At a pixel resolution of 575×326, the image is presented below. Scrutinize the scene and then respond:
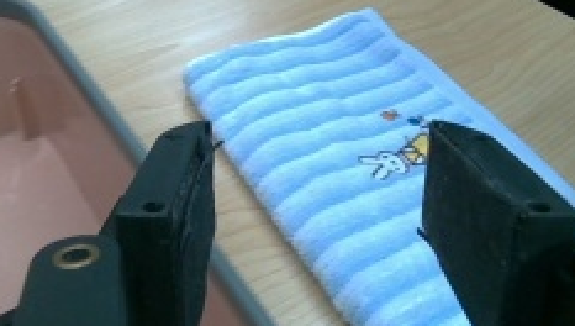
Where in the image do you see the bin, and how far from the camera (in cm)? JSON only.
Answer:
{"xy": [53, 112], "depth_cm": 27.1}

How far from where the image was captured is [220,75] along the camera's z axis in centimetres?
33.7

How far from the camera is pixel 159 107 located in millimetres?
339

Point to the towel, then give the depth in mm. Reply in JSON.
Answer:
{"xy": [334, 159], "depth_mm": 297}

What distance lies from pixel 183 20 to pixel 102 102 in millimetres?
225

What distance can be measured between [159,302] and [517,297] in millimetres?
49

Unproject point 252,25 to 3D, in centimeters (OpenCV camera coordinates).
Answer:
(-2.8, -10.8, 41.6)

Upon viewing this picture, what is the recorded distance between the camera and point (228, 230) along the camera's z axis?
0.280 m

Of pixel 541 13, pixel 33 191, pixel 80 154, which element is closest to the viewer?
pixel 80 154

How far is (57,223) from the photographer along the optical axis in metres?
0.267

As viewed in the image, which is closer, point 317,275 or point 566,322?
point 566,322

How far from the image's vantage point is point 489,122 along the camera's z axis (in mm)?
333

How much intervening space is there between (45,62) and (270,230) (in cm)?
13.9

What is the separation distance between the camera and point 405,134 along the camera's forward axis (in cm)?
32.6

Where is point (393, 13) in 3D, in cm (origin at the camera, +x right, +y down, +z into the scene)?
(8.8, -12.5, 44.6)

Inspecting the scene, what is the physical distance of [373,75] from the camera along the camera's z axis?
1.198 ft

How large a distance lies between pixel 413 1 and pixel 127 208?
1.443 feet

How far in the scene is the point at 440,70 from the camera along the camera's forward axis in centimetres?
36.1

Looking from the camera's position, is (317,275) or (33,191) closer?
(317,275)
